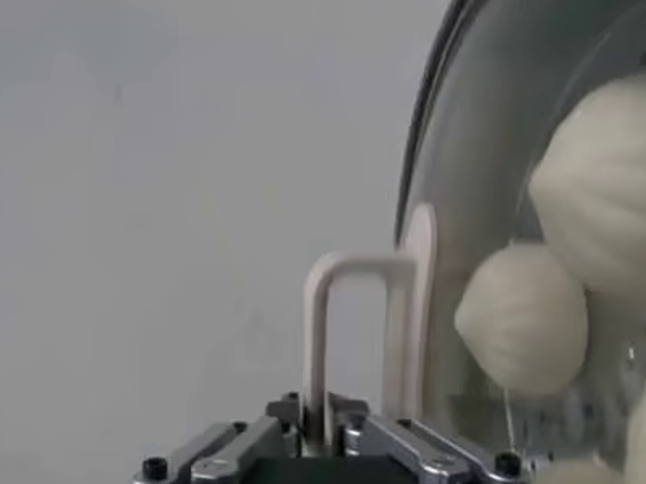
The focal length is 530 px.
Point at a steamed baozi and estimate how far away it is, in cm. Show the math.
Pixel: (520, 316)
Opposite edges: (478, 269), (574, 374)
Apparent size = √((574 - 478)² + (374 - 269)²) = 142 px
Actual size ≈ 6.8 cm
Distance = focal length · actual size / apparent size = 530 · 6.8 / 142 = 25.4 cm
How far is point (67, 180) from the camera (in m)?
0.524
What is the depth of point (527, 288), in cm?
25.4
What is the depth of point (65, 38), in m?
0.500
